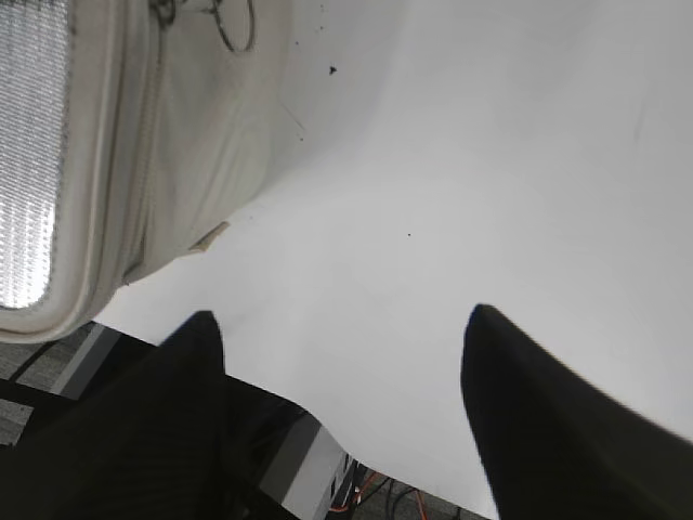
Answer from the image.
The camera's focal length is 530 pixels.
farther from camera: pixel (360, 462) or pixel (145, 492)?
pixel (360, 462)
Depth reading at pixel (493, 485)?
104 mm
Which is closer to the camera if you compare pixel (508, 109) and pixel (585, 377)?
pixel (508, 109)
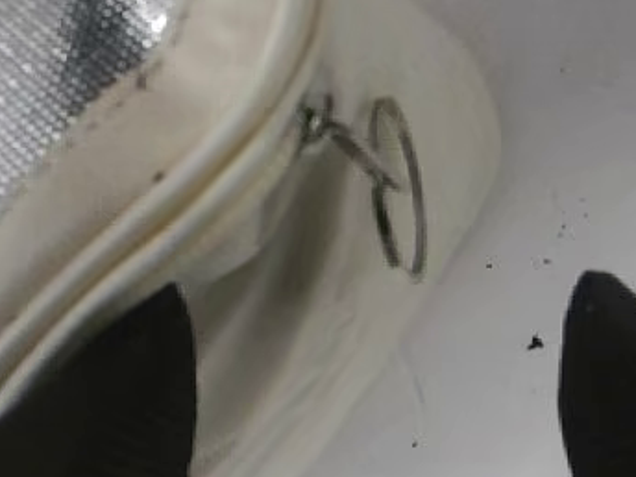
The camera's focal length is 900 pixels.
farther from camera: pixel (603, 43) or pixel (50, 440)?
pixel (603, 43)
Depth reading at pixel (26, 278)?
110 mm
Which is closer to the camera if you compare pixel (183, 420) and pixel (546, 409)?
pixel (183, 420)
